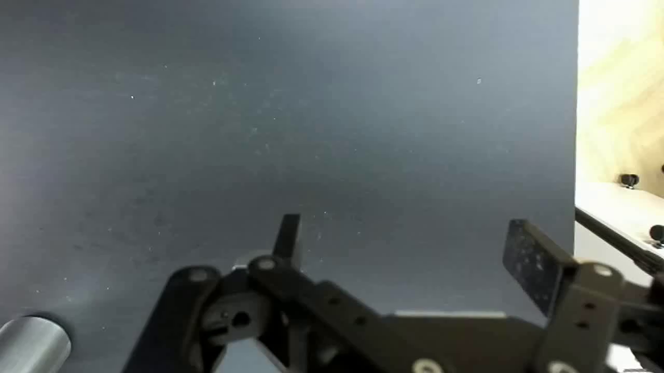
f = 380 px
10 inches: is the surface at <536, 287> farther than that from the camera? No
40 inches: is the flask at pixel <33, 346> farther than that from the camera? No
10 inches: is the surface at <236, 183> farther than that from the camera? Yes
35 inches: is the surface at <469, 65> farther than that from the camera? No
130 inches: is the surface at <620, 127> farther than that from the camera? No
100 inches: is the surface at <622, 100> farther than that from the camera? No
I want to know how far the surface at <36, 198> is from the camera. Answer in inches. About 19.4 inches
